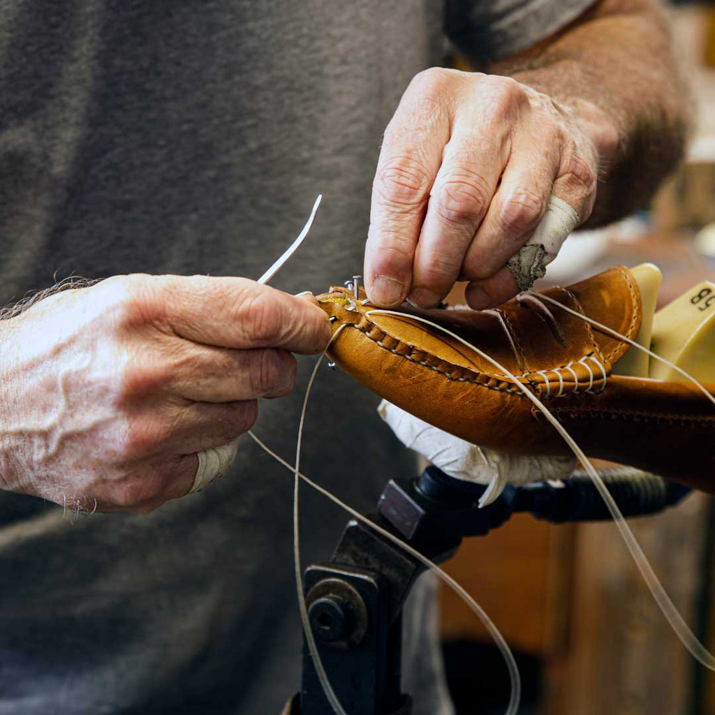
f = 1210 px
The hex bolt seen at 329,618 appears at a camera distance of 20.0 inches.
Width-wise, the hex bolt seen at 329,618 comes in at 0.7 inches.
